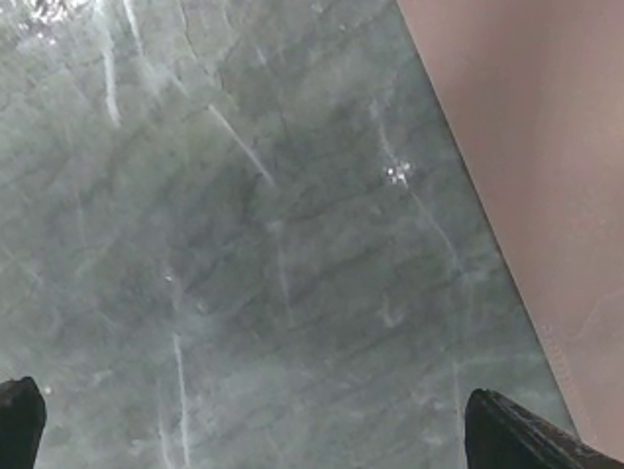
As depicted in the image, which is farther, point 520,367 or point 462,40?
point 520,367

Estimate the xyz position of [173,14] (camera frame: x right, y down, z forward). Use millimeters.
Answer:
(-27, -42, 150)

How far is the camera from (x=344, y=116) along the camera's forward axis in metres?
0.157

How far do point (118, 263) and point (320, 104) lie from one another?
0.055 m

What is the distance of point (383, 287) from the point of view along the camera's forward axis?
0.169 m

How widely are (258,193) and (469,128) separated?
4.5 centimetres

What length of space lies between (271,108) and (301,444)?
0.080m

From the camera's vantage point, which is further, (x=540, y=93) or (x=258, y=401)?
(x=258, y=401)

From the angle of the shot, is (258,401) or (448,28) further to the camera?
(258,401)

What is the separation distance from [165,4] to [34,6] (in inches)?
1.00

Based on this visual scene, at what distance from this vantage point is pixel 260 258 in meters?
0.167

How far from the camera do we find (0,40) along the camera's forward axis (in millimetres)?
151

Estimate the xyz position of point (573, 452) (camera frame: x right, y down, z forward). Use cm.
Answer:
(3.7, 3.1, 10.7)

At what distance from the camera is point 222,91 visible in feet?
0.509

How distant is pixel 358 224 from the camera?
6.47 inches

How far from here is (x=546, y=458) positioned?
0.105 metres

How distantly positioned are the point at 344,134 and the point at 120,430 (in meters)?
0.088

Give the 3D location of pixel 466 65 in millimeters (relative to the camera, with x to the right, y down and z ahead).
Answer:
(30, -32, 154)

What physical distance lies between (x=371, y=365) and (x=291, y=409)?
0.022 metres

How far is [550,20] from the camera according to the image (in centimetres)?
15.1

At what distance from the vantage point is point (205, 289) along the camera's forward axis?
0.553 ft
